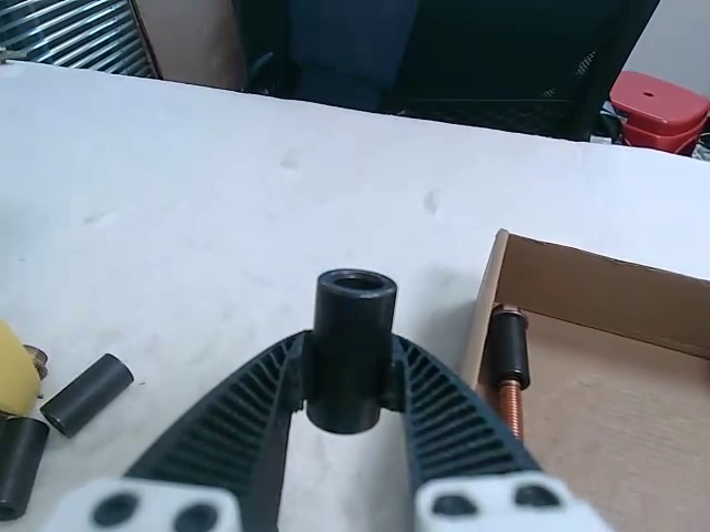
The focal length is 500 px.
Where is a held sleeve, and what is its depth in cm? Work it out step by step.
Position in the image: (355, 327)
Opposite edges: (348, 434), (350, 270)
Apparent size = √((350 - 348)² + (434 - 270)²) = 164 px
True size ≈ 4.2 cm
Depth = focal length × true size / apparent size = 500 × 4.2 / 164 = 12.8 cm
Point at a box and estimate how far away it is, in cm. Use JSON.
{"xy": [577, 266], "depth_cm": 25.1}
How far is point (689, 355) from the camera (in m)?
0.264
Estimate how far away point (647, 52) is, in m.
1.466
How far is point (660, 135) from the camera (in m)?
1.332
